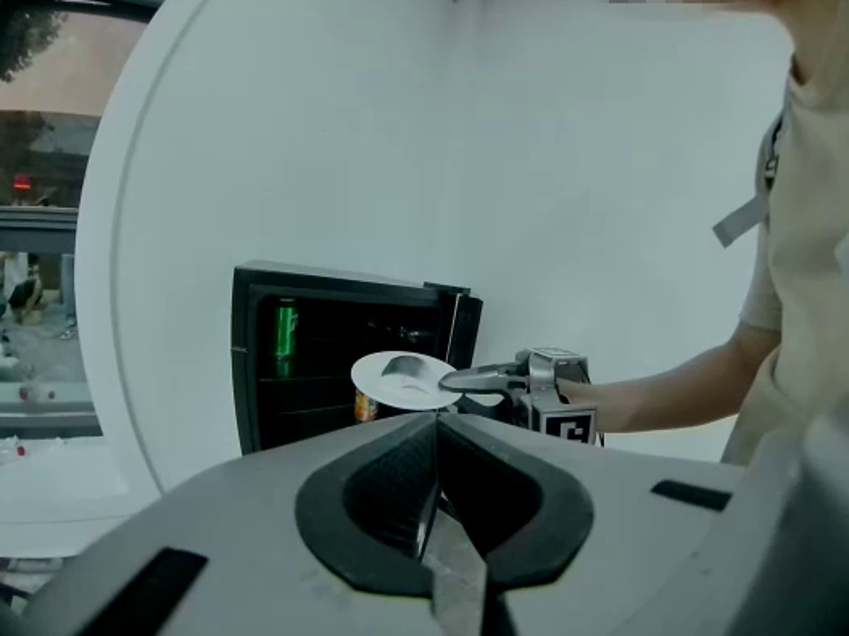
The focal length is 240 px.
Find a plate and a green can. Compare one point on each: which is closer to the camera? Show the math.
Plate: pixel (403, 379), depth ≈ 30.7 cm
Green can: pixel (282, 327), depth ≈ 40.8 cm
Depths: 30.7 < 40.8
Answer: plate
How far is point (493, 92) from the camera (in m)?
0.768
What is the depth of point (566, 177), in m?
0.649
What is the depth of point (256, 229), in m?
0.510
